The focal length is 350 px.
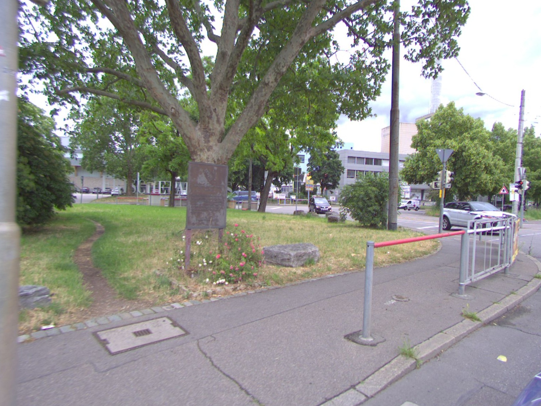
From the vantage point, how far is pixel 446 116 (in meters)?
44.6

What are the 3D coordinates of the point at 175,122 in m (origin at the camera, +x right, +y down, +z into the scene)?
(-2.42, -1.97, 8.94)

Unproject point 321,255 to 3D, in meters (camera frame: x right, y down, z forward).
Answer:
(1.08, 1.07, 7.46)

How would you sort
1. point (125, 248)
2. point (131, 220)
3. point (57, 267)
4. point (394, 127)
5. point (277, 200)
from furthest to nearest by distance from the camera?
point (277, 200)
point (131, 220)
point (394, 127)
point (125, 248)
point (57, 267)

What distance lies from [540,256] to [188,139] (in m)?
10.6

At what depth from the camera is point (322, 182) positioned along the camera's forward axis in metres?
64.1

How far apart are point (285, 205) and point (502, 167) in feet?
88.5

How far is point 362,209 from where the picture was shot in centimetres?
1684

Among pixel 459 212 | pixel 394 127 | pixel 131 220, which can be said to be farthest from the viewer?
pixel 459 212

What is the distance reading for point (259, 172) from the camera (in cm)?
5730

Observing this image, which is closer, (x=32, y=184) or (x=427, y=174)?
(x=32, y=184)

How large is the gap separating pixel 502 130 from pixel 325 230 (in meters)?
54.8

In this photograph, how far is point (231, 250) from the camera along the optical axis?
5.44 meters

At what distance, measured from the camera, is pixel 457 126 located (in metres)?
44.1

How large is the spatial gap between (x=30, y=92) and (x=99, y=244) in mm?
7504

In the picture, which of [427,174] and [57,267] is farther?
[427,174]

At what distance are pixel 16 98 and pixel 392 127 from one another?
584 inches

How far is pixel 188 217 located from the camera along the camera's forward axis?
546 cm

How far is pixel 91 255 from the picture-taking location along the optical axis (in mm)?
7501

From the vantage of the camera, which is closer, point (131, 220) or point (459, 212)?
point (131, 220)

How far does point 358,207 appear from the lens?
16693 mm

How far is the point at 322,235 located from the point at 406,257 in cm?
353

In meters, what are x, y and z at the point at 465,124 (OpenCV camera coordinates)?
(24.60, -9.49, 44.76)
